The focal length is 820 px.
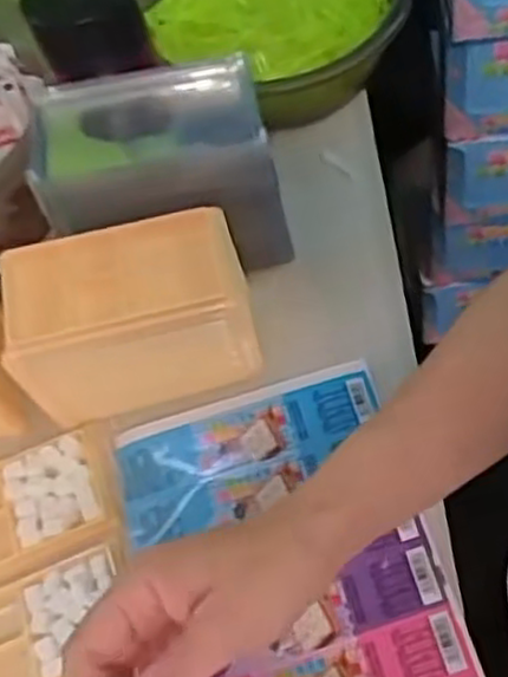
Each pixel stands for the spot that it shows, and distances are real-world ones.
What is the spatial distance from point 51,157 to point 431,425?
0.348 metres

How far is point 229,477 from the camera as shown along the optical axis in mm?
526

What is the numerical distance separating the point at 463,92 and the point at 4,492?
0.527 m

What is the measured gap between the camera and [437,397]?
0.388 meters

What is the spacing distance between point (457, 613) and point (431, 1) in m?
0.892

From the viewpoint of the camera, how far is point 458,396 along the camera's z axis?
0.390m

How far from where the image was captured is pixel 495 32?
67.6 cm

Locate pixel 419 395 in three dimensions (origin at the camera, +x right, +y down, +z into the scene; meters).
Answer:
(0.081, 0.027, 0.390)

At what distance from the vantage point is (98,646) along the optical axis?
342 mm

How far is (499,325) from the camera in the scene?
0.410 metres

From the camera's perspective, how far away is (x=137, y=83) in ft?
1.813

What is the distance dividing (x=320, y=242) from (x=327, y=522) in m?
0.332

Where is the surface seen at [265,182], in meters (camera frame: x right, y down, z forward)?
(0.010, -0.099, 0.531)

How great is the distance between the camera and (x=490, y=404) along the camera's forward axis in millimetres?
401

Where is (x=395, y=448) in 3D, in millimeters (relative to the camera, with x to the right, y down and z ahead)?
(67, 51, 378)

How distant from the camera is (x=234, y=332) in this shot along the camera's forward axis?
0.510 m

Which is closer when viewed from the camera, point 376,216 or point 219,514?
point 219,514

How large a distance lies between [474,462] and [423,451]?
0.132 feet

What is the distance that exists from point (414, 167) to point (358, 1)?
0.457 meters
